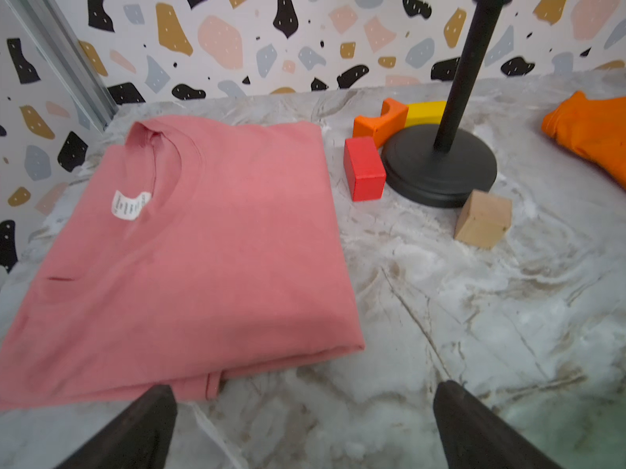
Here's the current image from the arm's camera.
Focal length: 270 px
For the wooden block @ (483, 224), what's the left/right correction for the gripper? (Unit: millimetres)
134 millimetres to the right or so.
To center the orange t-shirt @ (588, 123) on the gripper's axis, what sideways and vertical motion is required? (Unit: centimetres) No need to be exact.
It's 30 centimetres to the right and 7 centimetres up.
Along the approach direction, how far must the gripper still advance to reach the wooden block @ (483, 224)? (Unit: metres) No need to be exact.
It's 0.12 metres.
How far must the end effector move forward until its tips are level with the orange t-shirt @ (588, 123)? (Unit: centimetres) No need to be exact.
Estimated 24 centimetres.
